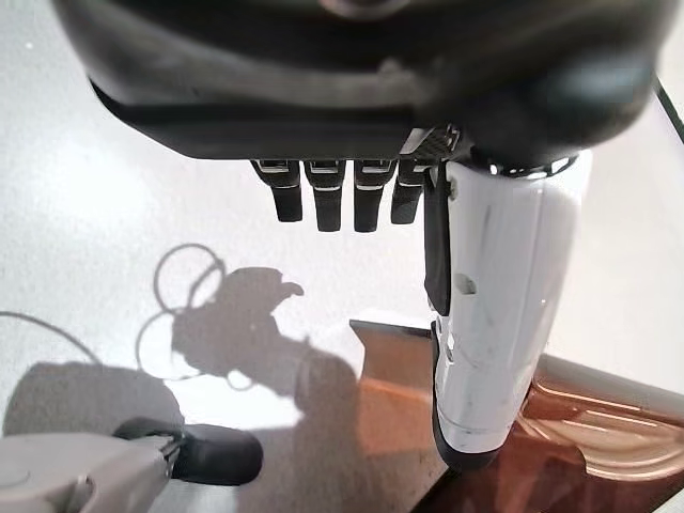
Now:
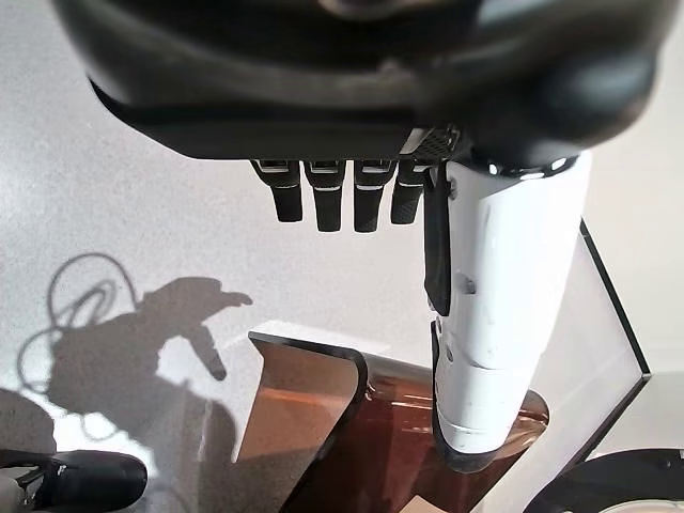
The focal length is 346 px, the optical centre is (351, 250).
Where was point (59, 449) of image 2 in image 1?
[187, 422]
